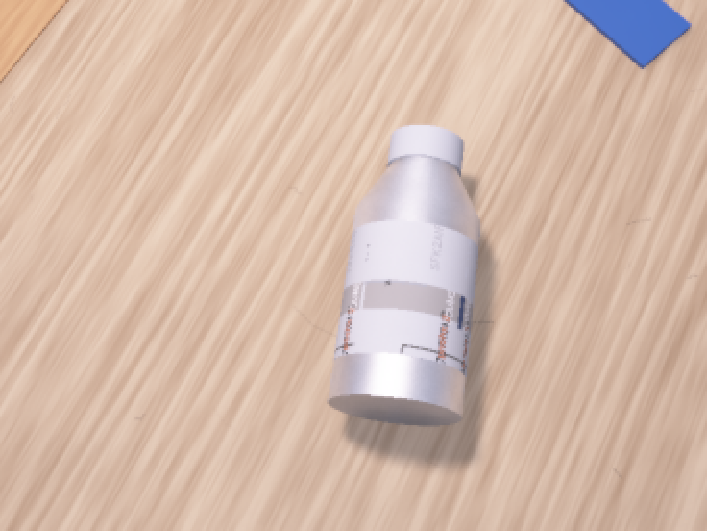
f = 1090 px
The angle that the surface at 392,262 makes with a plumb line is 76°.
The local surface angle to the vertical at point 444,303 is 54°.
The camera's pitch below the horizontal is 71°.
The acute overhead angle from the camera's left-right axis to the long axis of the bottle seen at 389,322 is 82°.
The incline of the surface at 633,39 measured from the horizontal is 1°.
